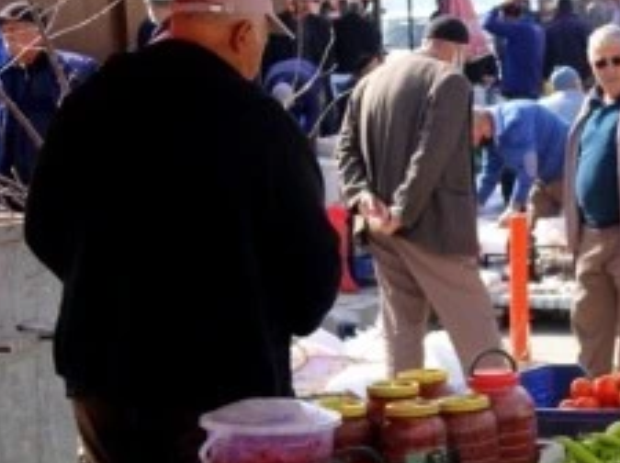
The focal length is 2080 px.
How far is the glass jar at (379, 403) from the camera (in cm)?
487.5
